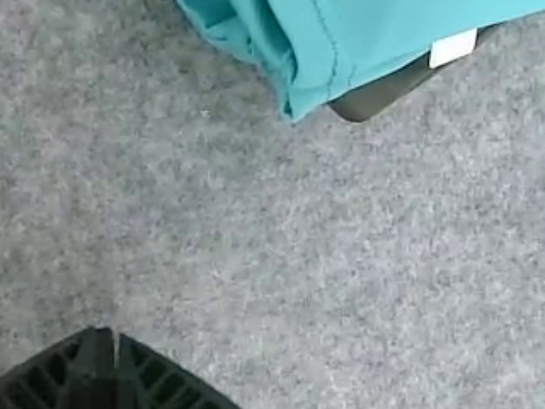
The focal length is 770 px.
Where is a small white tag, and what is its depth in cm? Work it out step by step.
Position in the image: (448, 48)
Edge pixels: (429, 57), (475, 38)
Apparent span = sqrt((475 - 429)^2 + (57 - 38)^2) = 50 px
True span ≈ 1.4 cm
Distance = focal length * true span / apparent span = 770 * 1.4 / 50 = 21.6 cm
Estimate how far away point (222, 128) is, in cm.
24.0
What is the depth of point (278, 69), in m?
0.185
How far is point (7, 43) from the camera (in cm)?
22.7
